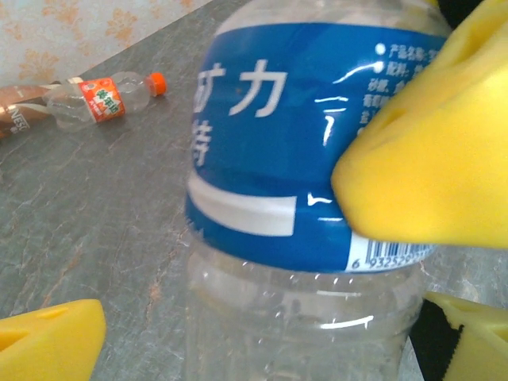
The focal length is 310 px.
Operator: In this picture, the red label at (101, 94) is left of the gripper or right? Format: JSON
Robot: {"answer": "left"}
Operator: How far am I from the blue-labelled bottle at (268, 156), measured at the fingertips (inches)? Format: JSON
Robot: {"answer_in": 2.2}
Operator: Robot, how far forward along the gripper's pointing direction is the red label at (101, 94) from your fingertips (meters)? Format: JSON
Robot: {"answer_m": 0.347}
